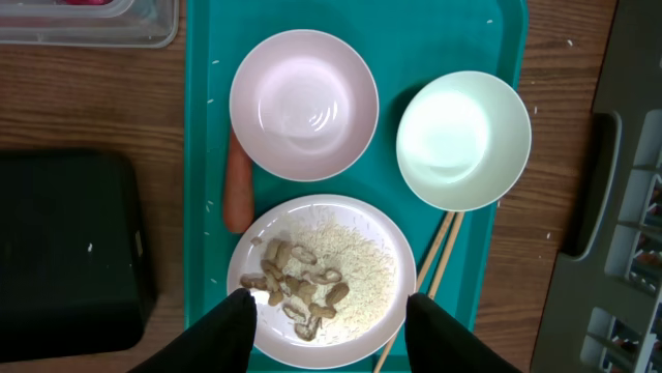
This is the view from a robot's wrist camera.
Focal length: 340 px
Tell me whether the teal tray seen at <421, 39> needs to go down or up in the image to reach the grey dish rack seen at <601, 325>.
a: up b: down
b
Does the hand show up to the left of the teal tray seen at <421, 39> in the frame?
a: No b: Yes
b
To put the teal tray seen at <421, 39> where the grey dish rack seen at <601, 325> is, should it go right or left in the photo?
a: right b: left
a
